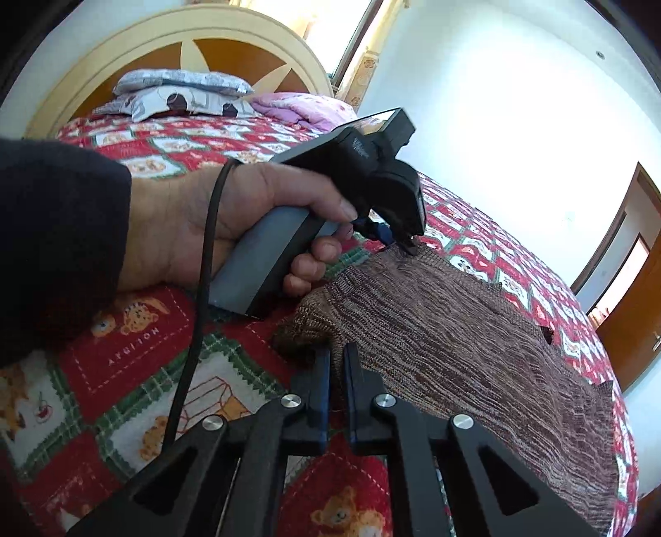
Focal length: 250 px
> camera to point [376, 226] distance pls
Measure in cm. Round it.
~26 cm
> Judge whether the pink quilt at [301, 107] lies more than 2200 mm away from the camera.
no
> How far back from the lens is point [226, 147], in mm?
~382 mm
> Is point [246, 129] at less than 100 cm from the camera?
yes
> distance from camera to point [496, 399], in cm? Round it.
~14 cm
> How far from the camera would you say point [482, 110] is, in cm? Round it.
~151 cm
